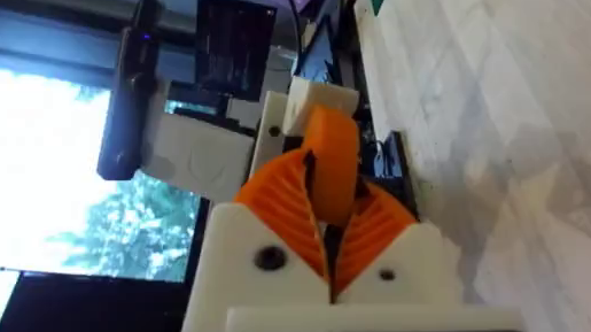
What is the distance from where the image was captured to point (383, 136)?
0.600 m

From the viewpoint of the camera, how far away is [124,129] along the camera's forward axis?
1.125ft

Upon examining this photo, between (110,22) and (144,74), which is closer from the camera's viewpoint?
(144,74)

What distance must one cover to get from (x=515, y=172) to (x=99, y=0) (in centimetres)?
302.8

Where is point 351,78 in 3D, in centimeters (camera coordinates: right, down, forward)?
(11.2, -17.4, 82.1)

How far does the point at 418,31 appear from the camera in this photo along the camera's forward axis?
20.90 inches

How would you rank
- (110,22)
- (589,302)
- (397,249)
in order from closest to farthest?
1. (397,249)
2. (589,302)
3. (110,22)

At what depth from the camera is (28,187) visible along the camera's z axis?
319.7cm

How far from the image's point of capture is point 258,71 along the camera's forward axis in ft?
6.735

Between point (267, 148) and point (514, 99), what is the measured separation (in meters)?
0.200

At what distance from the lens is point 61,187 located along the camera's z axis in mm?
3280

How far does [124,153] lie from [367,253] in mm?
254

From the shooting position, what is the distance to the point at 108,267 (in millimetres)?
3302

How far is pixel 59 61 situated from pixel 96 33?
1.833 ft

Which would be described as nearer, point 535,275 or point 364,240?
point 364,240

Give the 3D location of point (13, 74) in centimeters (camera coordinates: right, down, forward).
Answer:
(-209.1, -68.8, 323.4)

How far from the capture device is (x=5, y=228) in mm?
3111

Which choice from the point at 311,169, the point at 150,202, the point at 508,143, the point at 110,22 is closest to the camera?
the point at 311,169

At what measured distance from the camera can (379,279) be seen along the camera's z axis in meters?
0.139

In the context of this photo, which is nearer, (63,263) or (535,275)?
(535,275)

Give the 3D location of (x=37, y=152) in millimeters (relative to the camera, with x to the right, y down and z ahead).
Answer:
(-1901, -107, 3237)

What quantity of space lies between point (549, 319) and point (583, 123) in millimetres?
127

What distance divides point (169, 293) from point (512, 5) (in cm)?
158.3
